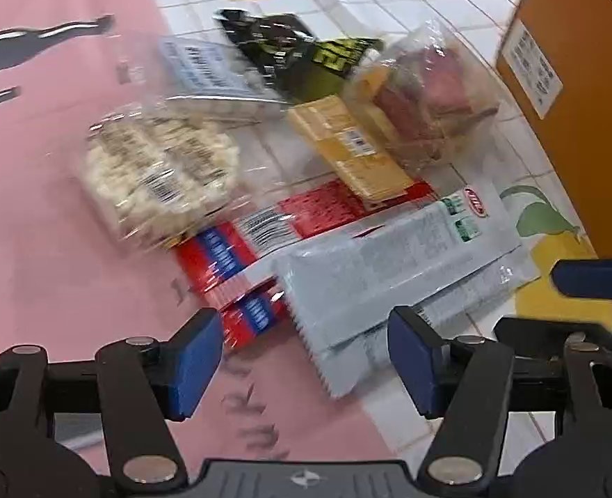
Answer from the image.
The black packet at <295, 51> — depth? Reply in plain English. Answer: Maybe 28.9 cm.
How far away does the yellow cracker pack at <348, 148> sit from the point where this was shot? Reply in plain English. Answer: Depth: 25.7 cm.
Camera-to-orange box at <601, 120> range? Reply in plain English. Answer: About 25.8 cm.
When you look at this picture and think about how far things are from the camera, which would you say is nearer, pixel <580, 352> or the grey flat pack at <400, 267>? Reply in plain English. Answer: Pixel <580, 352> is closest.
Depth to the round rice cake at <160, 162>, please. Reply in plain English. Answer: The depth is 23.7 cm.
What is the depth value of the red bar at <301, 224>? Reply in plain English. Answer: 24.6 cm, roughly.
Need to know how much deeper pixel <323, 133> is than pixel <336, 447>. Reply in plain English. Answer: That's about 5.3 cm.
